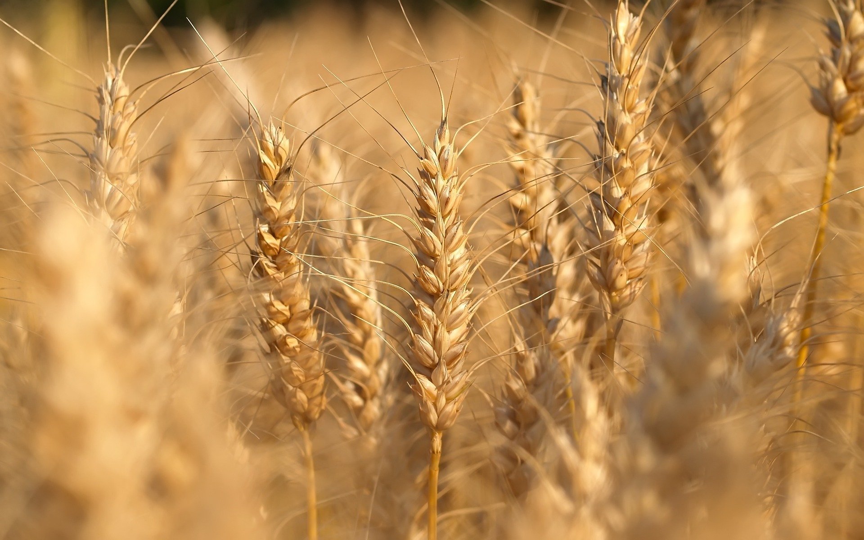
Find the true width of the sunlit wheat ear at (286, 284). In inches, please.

About 0.5 inches, judging by the image.

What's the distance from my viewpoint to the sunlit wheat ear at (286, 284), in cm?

The camera is 24.2 centimeters from the sunlit wheat ear at (286, 284).

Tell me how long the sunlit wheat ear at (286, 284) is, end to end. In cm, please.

Looks like 8.5 centimeters.

